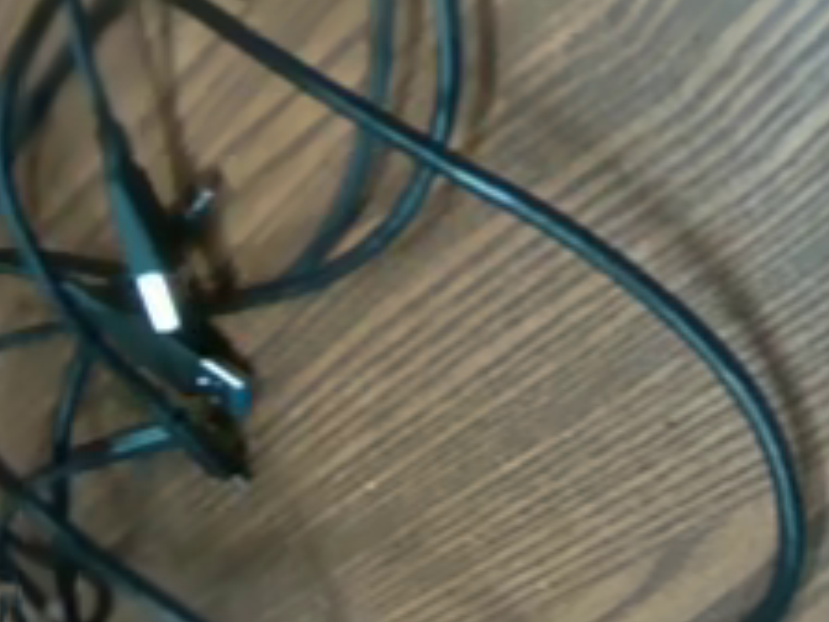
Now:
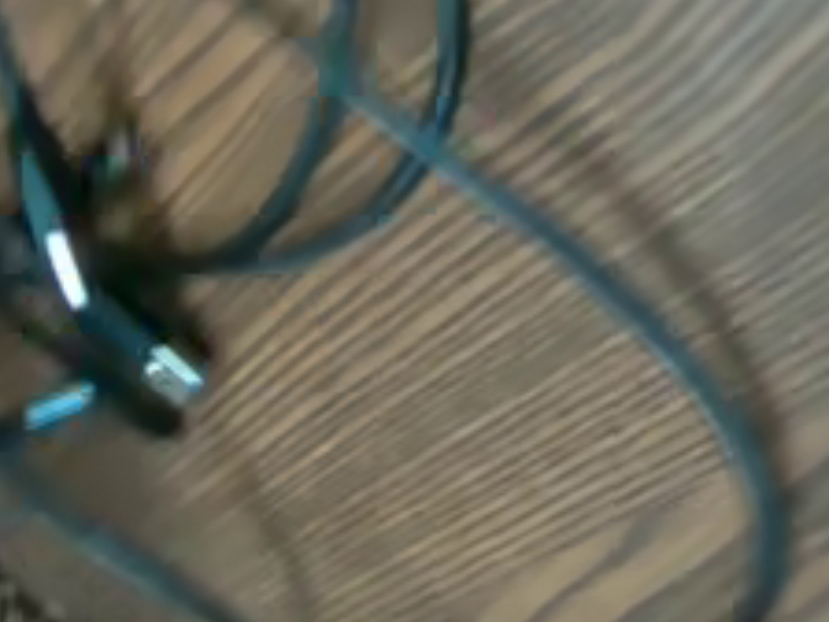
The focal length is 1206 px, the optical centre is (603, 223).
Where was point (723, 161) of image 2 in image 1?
[754, 214]
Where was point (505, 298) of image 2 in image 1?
[548, 341]
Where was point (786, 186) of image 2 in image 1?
[811, 239]
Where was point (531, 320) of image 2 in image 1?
[569, 363]
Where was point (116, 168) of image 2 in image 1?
[197, 212]
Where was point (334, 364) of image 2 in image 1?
[387, 402]
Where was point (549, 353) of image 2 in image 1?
[589, 392]
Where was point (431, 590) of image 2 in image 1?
out of view
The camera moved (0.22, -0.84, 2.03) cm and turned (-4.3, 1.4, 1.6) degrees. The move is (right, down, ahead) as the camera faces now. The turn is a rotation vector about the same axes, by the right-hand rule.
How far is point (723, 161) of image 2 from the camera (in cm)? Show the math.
Same point in image 1: (754, 214)
Lens distortion: small
Corrected for the turn = (754, 214) rotated by (4.3, -1.4, -1.6) degrees = (723, 120)
Disparity in y = 120 - 161 = -41 px
Pixels from centre = 120 - 223 = -103 px
Depth = (focal length * move down - pixels from centre * move ahead) / disparity = (1206 * (-0.84) - (-103) * 2.03) / (-41) = (-1013.04 - (-209.09)) / (-41) = -803.95 / (-41) = 19.6 cm
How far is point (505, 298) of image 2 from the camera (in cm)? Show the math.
Same point in image 1: (548, 341)
Lens distortion: small
Corrected for the turn = (548, 341) rotated by (4.3, -1.4, -1.6) degrees = (521, 252)
Disparity in y = 252 - 298 = -46 px
Pixels from centre = 252 - 223 = 29 px
Depth = (focal length * move down - pixels from centre * move ahead) / disparity = (1206 * (-0.84) - 29 * 2.03) / (-46) = (-1013.04 - 58.87) / (-46) = -1071.91 / (-46) = 23.3 cm
